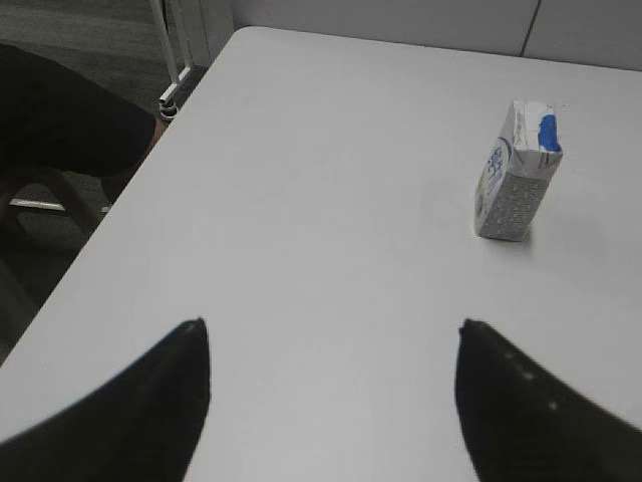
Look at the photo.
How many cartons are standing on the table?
Just one
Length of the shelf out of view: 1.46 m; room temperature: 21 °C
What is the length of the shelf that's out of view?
1.46 m
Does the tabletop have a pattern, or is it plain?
It's plain white
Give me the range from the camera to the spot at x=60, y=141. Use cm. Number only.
58.1
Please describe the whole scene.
A small carton stands towards the right of a mostly empty white table. Two dark gripper fingers reach in from the bottom of the photo, and a dark shape is beside the table on the left. Another pale surface meets the far edge of the table.
